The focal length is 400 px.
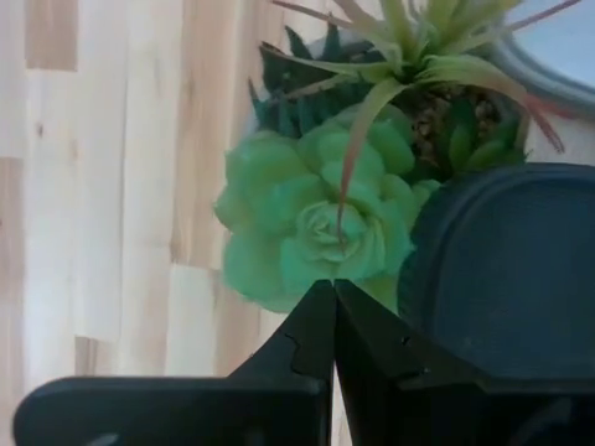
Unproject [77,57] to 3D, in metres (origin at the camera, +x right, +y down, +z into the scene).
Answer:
(-0.176, -0.132, 0.318)

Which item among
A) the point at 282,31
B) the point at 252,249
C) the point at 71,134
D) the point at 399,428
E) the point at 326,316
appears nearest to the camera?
the point at 399,428

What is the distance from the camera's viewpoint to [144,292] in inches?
13.36

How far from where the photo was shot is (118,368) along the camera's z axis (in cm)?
35.4

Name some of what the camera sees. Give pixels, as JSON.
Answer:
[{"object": "potted plant", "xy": [322, 229]}]

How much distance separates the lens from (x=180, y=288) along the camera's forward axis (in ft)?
1.095

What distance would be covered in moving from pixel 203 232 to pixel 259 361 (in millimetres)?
270

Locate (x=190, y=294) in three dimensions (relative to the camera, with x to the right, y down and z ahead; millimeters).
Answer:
(-89, 59, 333)

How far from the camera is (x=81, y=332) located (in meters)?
0.354

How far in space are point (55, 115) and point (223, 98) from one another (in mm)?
146

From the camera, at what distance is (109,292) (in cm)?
34.4

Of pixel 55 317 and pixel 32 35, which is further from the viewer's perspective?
pixel 55 317

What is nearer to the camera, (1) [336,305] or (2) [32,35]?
(1) [336,305]

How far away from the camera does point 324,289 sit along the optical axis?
99 millimetres

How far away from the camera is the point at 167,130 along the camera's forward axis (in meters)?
0.316

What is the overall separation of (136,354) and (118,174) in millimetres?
158

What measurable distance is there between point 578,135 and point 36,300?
0.453 m

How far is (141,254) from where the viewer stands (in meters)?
0.334
